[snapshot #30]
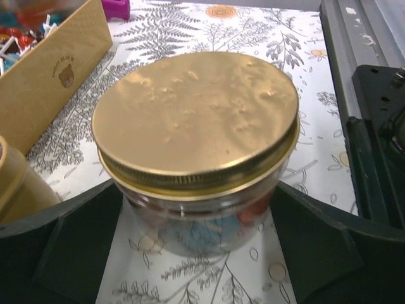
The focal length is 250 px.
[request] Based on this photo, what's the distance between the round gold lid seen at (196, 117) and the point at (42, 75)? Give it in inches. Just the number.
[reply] 5.9
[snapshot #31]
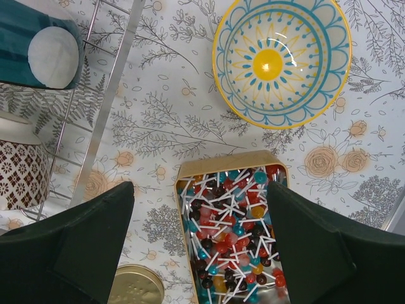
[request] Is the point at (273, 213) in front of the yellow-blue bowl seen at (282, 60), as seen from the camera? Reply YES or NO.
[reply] YES
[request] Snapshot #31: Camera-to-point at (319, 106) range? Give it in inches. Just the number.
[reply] 9.0
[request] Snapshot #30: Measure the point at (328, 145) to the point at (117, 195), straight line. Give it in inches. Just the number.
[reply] 5.7
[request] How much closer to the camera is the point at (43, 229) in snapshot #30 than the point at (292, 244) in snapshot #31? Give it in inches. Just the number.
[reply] 1.4
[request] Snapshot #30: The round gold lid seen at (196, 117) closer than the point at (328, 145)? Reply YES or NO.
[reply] YES
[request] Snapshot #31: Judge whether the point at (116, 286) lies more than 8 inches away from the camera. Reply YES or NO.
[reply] YES
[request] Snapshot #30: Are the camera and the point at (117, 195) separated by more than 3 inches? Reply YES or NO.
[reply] YES
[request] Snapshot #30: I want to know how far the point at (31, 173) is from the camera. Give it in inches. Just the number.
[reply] 4.6
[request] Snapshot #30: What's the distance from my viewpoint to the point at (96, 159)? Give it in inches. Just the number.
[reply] 6.8
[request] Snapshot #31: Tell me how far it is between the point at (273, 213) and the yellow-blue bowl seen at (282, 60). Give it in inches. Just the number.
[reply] 7.1
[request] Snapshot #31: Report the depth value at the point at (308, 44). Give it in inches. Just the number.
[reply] 9.6
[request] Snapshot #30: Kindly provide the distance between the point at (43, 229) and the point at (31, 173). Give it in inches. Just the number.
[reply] 2.2
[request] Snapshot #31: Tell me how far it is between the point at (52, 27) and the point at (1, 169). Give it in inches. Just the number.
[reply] 4.2
